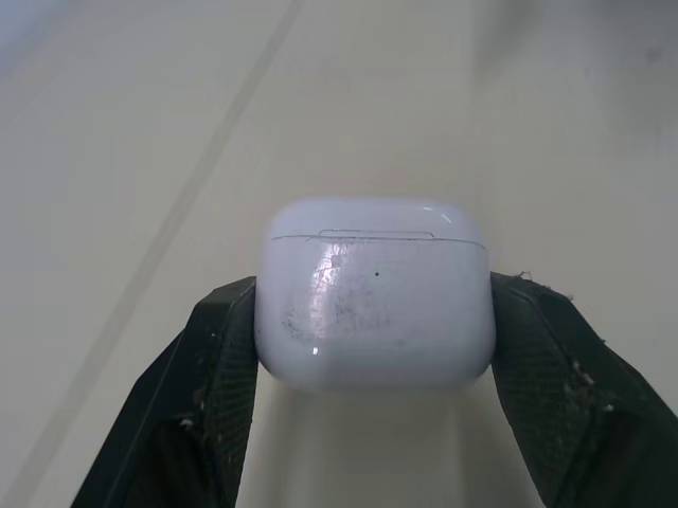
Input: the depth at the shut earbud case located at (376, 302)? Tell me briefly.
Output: 0.077 metres from the camera.
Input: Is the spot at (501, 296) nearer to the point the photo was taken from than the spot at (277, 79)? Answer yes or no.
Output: Yes
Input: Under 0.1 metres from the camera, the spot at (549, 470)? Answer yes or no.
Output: Yes
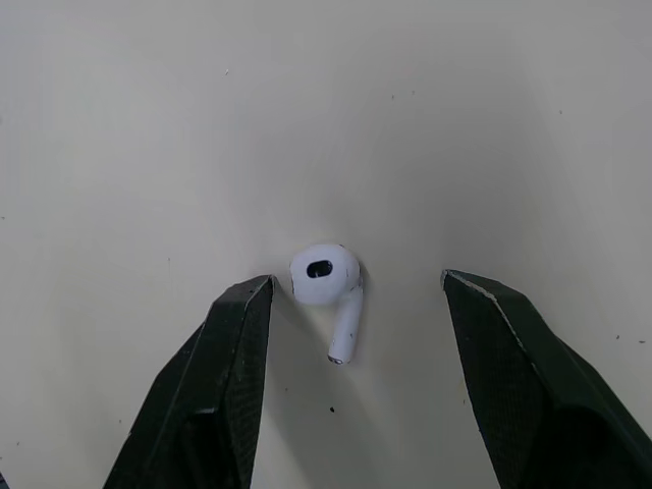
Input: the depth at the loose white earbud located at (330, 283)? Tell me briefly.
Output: 0.092 metres from the camera.
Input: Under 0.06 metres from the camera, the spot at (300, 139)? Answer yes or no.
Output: No
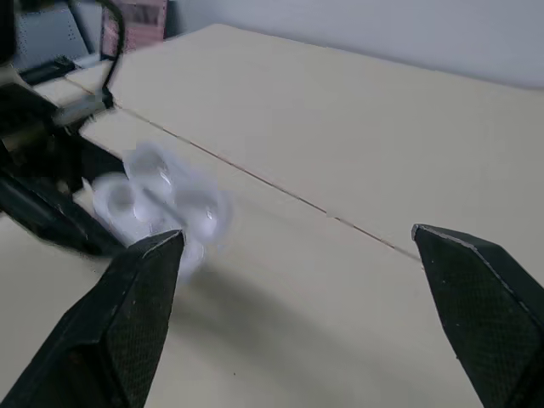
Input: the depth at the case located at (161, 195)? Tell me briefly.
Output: 0.133 metres from the camera.
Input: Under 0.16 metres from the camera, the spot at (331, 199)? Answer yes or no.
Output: No
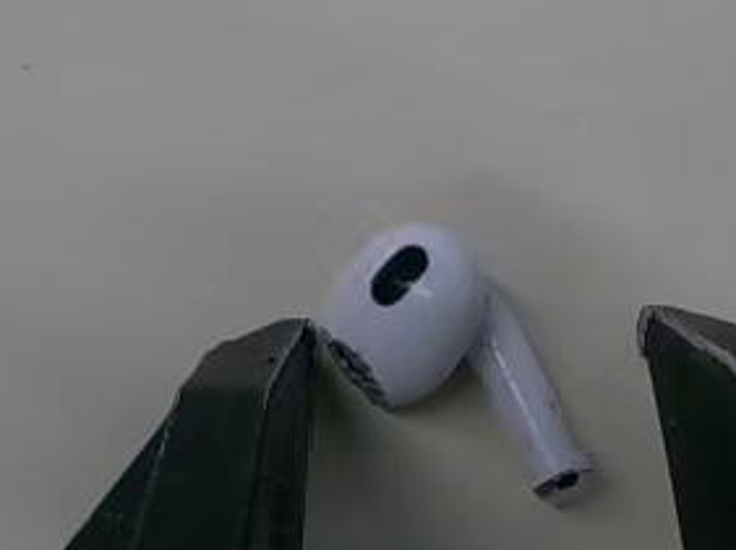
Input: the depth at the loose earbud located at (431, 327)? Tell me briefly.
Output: 0.096 metres from the camera.
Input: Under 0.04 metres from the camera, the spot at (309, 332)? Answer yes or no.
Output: No
